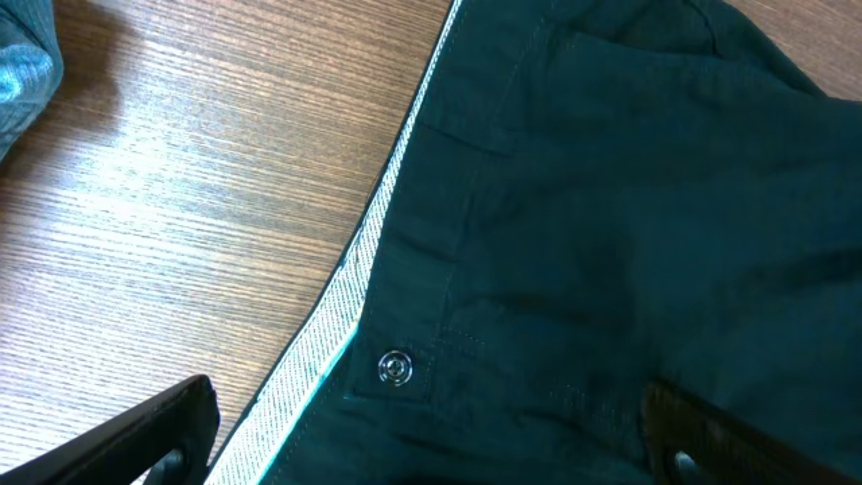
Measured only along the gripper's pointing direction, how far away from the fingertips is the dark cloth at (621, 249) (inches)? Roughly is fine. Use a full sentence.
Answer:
The dark cloth at (621, 249) lies ahead of the gripper tips, along the gripper axis, by 5 in.
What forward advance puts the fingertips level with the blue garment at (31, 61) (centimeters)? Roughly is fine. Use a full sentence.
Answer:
The fingertips would draw even with the blue garment at (31, 61) after a forward move of 9 cm.
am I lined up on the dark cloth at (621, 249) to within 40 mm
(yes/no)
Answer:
No
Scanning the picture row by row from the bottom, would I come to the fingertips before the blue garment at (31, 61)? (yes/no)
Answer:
Yes.
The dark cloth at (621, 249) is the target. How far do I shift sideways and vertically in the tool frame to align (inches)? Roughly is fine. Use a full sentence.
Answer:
The in-plane displacement from the gripper axis to the dark cloth at (621, 249) amounts to 4 in right and 1 in down.
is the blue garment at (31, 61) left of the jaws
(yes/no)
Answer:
Yes
